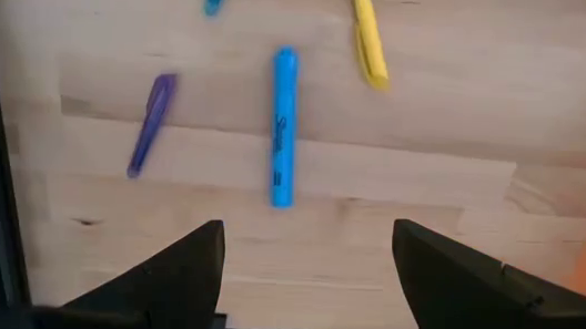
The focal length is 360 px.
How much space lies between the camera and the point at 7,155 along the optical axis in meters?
0.26

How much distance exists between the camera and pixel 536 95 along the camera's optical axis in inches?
11.49

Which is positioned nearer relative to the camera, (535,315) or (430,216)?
(535,315)

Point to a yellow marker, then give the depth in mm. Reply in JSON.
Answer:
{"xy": [365, 29], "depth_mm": 255}

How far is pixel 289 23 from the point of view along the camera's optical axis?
255mm

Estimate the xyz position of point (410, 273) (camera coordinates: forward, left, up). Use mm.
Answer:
(96, -31, -29)

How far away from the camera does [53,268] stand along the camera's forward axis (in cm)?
30.2

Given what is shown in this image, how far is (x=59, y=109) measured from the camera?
0.26 meters

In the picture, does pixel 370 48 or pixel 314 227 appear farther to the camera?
pixel 314 227

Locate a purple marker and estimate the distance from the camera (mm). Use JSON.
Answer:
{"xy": [151, 125], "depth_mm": 263}

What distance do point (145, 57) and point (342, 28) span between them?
0.14m

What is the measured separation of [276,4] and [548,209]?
0.30 m

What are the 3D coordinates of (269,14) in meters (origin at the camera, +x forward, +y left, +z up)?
(0.251, 0.017, 0.104)

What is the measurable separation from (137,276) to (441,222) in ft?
1.00

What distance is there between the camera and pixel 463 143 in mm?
300

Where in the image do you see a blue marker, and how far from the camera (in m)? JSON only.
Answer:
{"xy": [284, 126], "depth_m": 0.267}

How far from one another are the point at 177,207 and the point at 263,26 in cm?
15.8

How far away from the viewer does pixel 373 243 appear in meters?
0.33

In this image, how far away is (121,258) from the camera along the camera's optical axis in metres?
0.30

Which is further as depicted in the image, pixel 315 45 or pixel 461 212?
pixel 461 212
